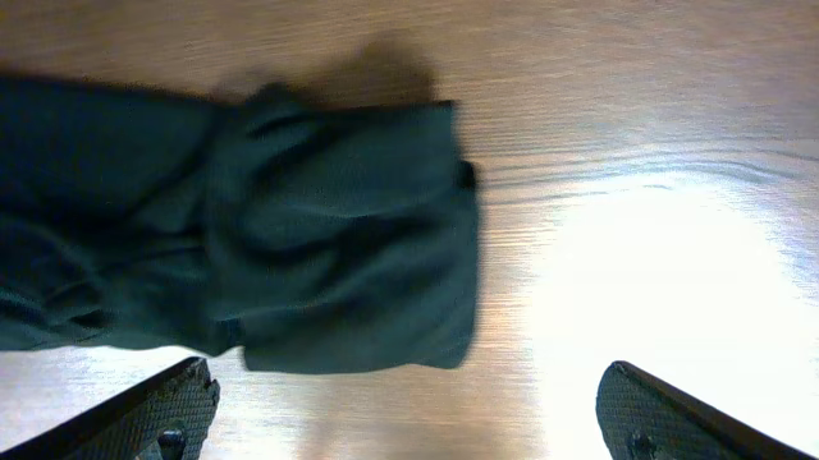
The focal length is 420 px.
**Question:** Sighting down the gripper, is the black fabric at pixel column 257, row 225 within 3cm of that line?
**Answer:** no

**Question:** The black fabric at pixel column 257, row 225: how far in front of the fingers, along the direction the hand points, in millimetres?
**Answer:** I'd say 133mm.

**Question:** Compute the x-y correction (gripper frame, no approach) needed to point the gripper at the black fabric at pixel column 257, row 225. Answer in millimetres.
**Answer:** Move the gripper 81mm left and 21mm down.

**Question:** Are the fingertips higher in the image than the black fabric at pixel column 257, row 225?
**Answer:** No.

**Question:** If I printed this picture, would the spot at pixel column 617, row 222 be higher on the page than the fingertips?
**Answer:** Yes.

